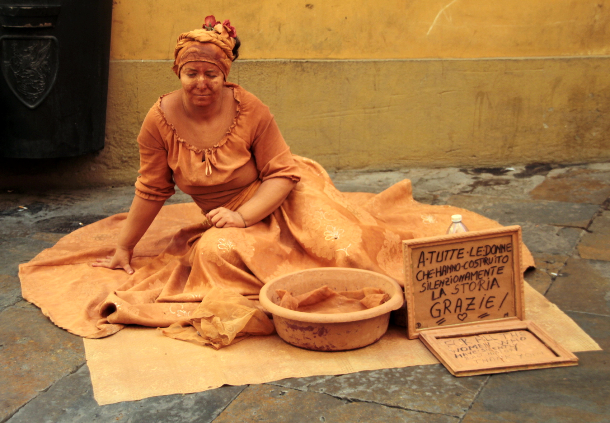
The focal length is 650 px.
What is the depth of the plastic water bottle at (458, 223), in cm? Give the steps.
Edges: (446, 230), (468, 230)
Real size ~ 9.2 cm
Size in the image = 468 - 446 = 22 px
Distance from the camera = focal length * real size / size in the image = 650 * 9.2 / 22 = 271.8 cm
